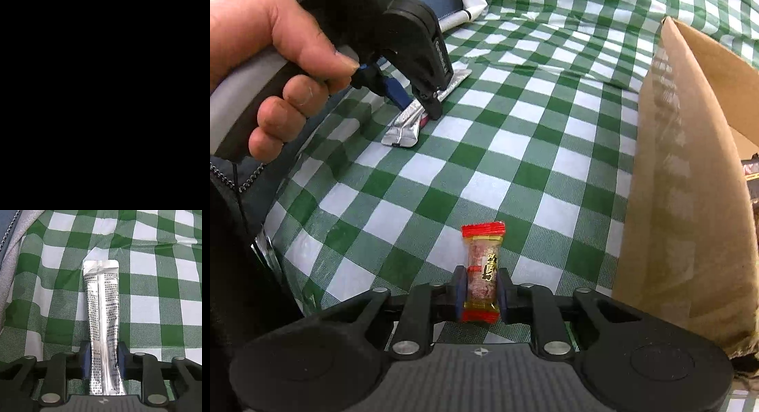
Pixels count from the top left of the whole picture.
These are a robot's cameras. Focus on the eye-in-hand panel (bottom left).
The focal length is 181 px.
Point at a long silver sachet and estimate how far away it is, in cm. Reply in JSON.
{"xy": [101, 297], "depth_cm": 16.6}
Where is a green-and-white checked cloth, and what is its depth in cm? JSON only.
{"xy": [183, 236], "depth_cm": 23.8}
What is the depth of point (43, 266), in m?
0.200
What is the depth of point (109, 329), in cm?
15.6
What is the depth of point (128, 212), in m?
0.240
